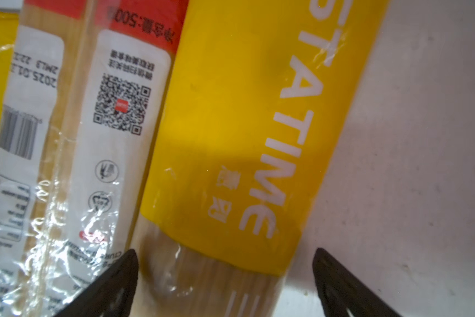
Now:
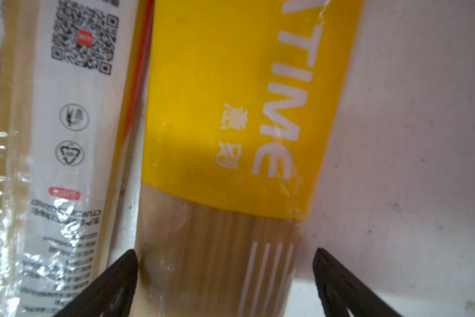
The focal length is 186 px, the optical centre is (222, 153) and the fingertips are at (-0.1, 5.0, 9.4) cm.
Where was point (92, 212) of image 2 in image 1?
[115, 254]
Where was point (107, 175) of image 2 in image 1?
[129, 221]
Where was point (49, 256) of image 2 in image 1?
[73, 293]
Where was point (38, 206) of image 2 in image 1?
[69, 247]
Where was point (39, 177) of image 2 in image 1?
[72, 222]
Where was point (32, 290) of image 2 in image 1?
out of view
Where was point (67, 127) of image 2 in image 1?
[100, 180]
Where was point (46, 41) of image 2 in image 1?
[90, 108]
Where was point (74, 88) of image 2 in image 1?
[109, 147]
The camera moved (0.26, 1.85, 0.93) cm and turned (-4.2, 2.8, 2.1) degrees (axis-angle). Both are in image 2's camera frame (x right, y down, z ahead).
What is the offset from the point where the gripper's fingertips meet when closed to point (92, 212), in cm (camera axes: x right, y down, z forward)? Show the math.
Match in image 1: (115, 254)
Lens distortion: small, but non-square pixels can throw off triangulation
Depth by eye ~ 9.0 cm
Right of the camera ~ -6.2 cm
Down from the camera ~ 2.7 cm
From the fingertips = (right, down, depth) - fingertips = (-6.2, 2.7, 9.0) - (-0.1, 5.0, 9.4) = (-6.1, -2.3, -0.4) cm
Would the fingertips close on that exact spot? no
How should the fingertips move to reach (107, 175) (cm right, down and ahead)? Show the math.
Match in image 1: (129, 221)
Lens distortion: small, but non-square pixels can throw off triangulation
Depth by eye ~ 8.9 cm
Right of the camera = (x - centre x) * depth / focal length = (107 - 222) * 8.9 / 186 = -5.5 cm
Down from the camera = (y - centre y) * depth / focal length = (175 - 153) * 8.9 / 186 = 1.1 cm
From the fingertips = (right, down, depth) - fingertips = (-5.5, 1.1, 8.9) - (-0.1, 5.0, 9.4) = (-5.4, -3.9, -0.5) cm
Would the fingertips close on that exact spot? no
